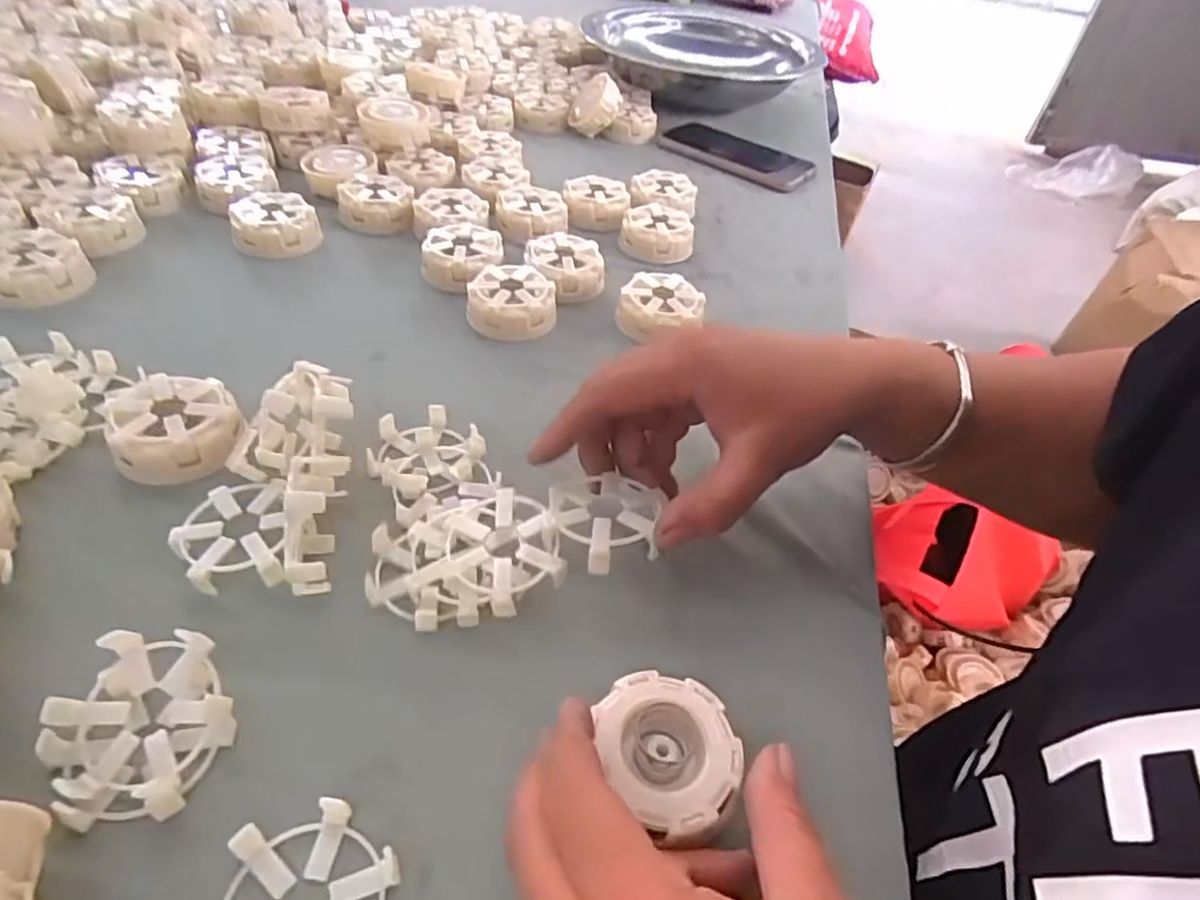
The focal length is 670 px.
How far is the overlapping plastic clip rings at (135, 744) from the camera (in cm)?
24.5
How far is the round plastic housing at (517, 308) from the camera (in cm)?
48.6
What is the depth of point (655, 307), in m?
0.480
